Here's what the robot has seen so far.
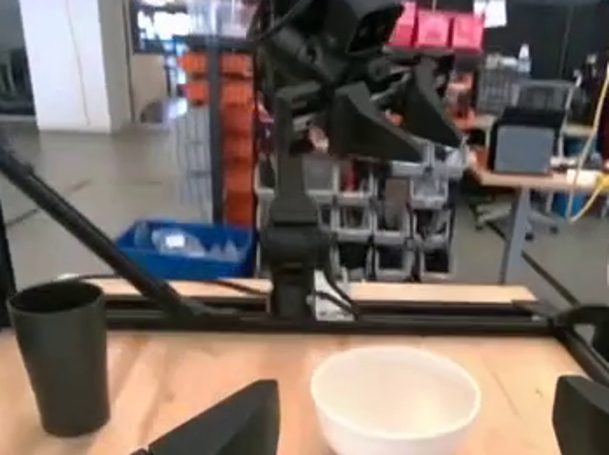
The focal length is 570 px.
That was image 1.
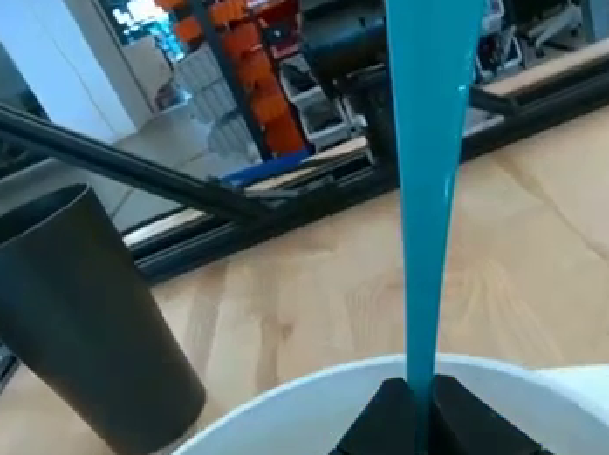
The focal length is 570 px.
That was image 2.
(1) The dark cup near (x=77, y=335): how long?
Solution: 0.142 meters.
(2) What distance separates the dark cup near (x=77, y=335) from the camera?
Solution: 0.255 meters.
